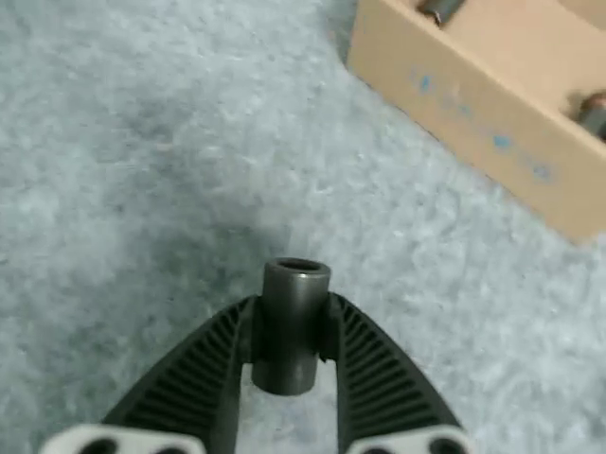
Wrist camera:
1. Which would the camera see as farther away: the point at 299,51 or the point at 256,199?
point at 299,51
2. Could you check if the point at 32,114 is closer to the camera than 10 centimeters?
no
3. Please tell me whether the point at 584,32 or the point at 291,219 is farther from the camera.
point at 584,32
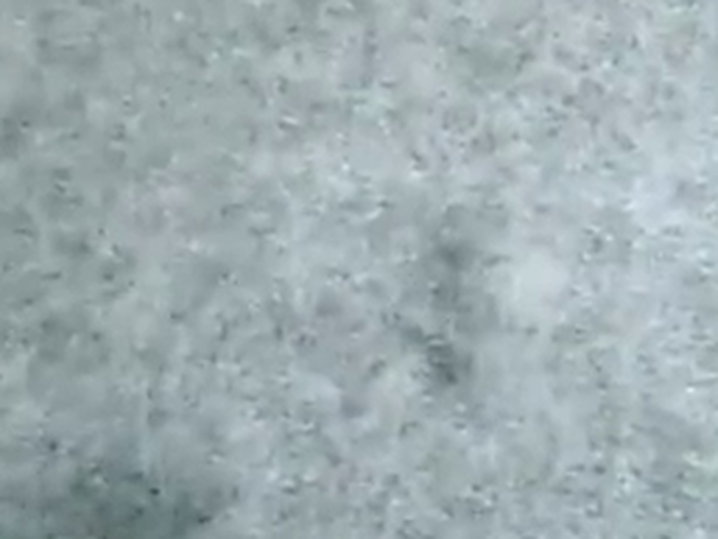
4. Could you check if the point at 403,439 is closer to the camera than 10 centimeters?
no
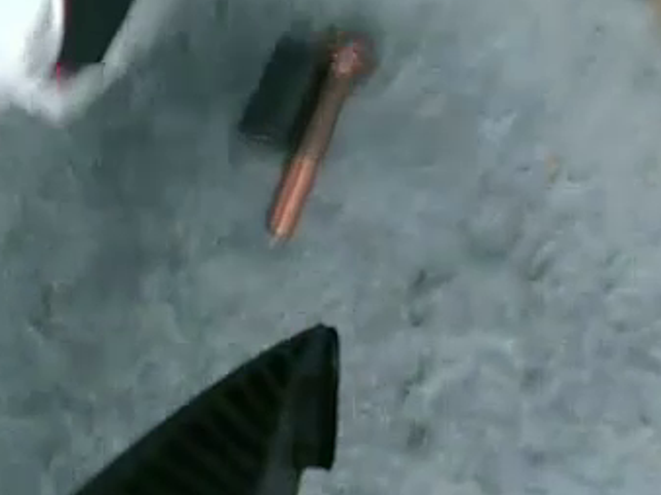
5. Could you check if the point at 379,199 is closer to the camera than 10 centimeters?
no
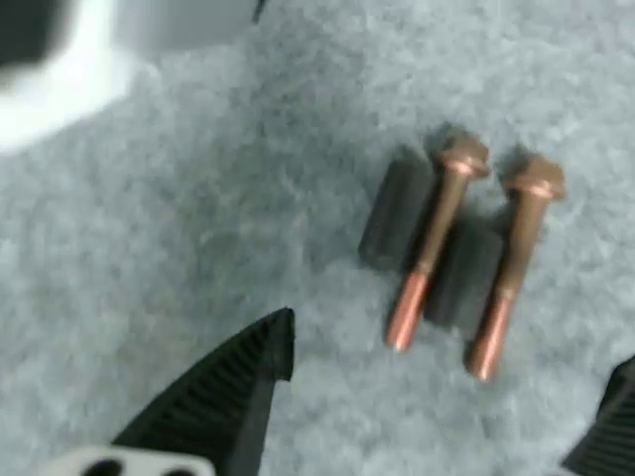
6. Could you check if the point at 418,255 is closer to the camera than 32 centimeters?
yes
